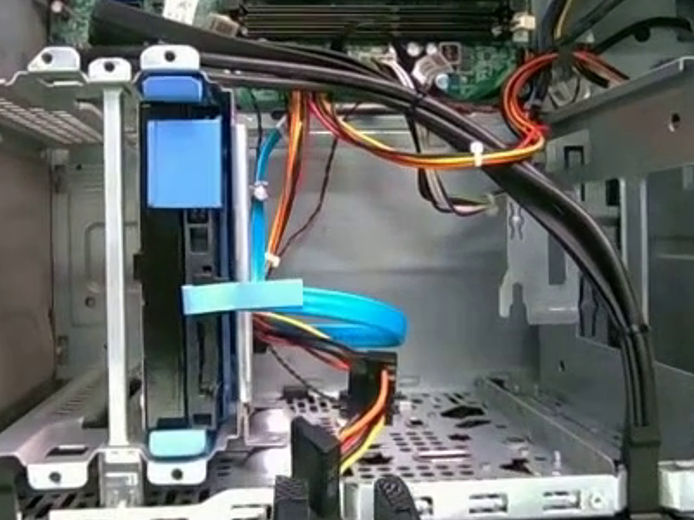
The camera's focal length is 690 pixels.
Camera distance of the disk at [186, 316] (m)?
0.207 m.
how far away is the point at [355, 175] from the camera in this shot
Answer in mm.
369 mm.
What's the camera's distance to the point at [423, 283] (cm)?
37.4 cm.
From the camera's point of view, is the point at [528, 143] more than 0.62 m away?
Nope.
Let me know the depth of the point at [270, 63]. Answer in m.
0.273 m.
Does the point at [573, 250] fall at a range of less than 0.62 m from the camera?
Yep.
